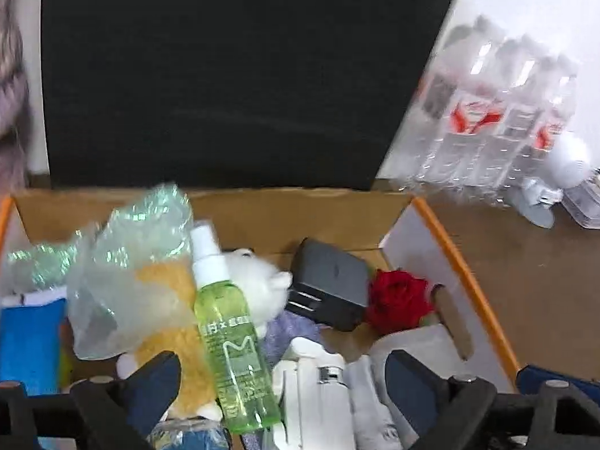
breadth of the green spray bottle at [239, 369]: 3 cm
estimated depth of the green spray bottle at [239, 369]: 23 cm
